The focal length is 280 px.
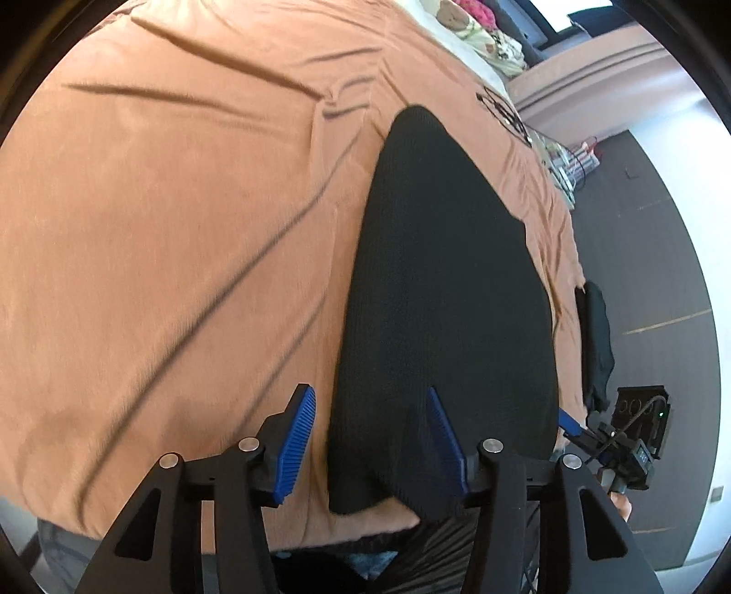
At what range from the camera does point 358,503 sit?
0.403ft

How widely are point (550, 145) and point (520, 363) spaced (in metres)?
1.635

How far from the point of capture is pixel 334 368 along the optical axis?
14.5cm

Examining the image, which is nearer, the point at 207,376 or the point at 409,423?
the point at 207,376

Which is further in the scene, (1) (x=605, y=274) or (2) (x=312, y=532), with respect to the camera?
(1) (x=605, y=274)

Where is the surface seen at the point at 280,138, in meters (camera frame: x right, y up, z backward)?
(-0.058, 0.119, -0.154)

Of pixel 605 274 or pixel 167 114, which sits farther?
pixel 605 274

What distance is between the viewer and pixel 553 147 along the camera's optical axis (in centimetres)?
110.4

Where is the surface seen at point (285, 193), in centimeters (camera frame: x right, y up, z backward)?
(-4.7, 7.2, -14.8)

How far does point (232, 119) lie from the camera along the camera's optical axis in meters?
0.135

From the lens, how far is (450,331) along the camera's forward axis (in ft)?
0.571

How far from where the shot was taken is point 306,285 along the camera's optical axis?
0.478 ft

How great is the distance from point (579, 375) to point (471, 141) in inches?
19.57

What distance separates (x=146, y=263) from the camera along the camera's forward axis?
98 mm

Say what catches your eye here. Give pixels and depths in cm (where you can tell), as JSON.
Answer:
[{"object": "folded black pants", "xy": [447, 293], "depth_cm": 18.0}, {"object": "plain tan-orange blanket", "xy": [182, 228], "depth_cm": 11.0}, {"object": "cream pillow", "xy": [484, 33]}, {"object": "floor", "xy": [648, 256]}]

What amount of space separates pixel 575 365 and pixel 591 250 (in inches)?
48.99

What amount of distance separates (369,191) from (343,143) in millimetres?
51

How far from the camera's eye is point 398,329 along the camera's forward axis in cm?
15.0
